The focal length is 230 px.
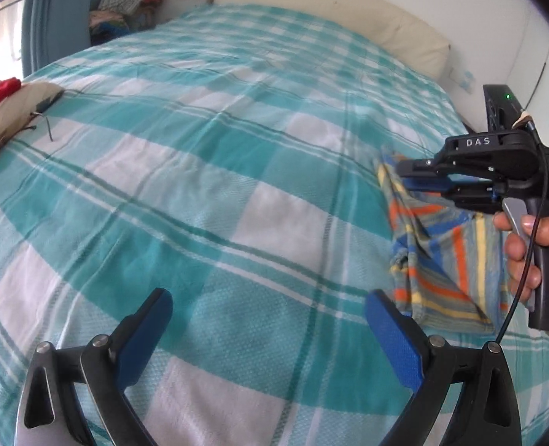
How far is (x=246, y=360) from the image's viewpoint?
0.414ft

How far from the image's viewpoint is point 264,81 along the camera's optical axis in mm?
405

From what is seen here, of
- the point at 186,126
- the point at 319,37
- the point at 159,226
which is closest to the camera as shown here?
the point at 159,226

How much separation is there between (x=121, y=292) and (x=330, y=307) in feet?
0.487

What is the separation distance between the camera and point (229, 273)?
0.159 metres

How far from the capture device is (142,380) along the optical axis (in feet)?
0.330

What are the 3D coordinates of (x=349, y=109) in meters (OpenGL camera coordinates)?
(0.146, 0.220, -0.401)

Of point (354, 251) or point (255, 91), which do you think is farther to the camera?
point (255, 91)

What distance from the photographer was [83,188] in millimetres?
167

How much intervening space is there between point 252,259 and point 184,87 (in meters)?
0.326

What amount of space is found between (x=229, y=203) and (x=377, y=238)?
0.146 m

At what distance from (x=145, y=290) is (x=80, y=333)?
0.197 feet

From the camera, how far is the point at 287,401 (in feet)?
0.375

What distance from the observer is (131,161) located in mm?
201

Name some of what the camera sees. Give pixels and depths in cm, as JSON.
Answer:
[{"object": "bed", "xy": [193, 185], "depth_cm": 20.2}, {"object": "striped cloth", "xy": [445, 261], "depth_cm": 20.4}]

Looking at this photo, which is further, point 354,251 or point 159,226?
point 354,251

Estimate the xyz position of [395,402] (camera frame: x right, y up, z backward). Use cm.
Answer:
(9.2, -13.3, -11.9)

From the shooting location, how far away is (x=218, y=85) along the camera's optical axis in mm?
347
